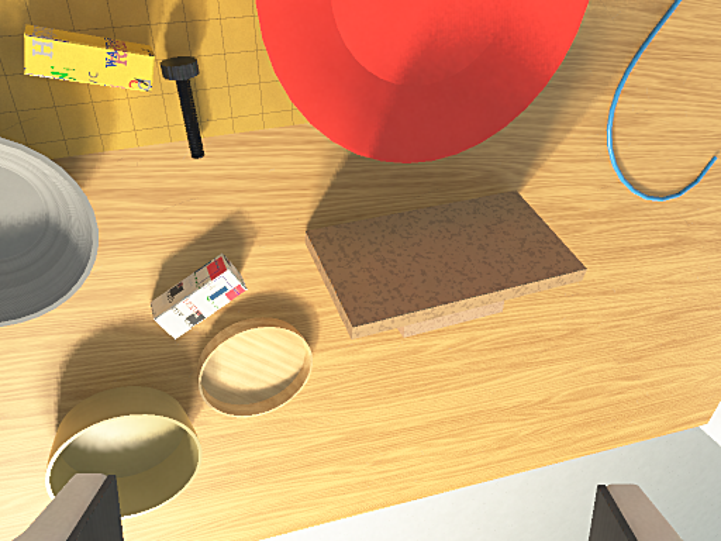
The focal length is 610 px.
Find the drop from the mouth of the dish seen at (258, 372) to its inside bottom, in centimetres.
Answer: 1.1 centimeters
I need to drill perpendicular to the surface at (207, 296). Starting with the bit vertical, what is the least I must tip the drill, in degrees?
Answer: 0 degrees
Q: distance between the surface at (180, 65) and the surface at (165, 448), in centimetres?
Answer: 29.3 centimeters
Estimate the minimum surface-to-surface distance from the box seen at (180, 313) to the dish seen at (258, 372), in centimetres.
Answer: 2.9 centimeters
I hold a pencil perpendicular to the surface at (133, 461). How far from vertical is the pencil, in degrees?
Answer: 0 degrees
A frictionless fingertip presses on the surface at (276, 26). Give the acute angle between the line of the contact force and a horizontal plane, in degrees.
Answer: 71 degrees
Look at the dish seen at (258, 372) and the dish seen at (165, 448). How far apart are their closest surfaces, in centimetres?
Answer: 1.6 centimeters
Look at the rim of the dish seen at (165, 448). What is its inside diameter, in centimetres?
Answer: 9.6 centimeters
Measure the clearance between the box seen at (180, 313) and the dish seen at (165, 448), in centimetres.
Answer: 5.3 centimeters
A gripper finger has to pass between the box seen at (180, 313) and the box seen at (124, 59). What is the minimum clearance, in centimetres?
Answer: 11.9 centimeters
